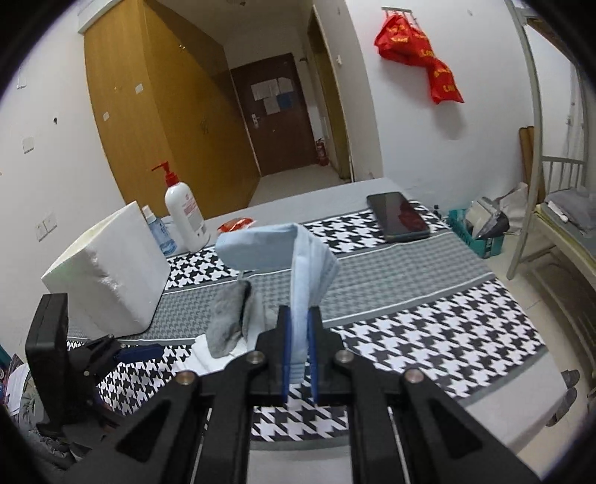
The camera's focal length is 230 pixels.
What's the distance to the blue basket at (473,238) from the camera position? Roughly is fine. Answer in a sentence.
From the look of it, the blue basket at (473,238) is 114 centimetres from the camera.
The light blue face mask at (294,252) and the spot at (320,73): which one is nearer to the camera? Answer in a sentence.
Depth-wise, of the light blue face mask at (294,252) and the spot at (320,73), the nearer is the light blue face mask at (294,252).
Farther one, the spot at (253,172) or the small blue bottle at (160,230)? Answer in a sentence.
Between the spot at (253,172) and the small blue bottle at (160,230), the one lying at greater depth is the spot at (253,172).
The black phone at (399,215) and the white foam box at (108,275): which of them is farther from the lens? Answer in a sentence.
Checking the black phone at (399,215) against the white foam box at (108,275), the farther from the camera turns out to be the black phone.
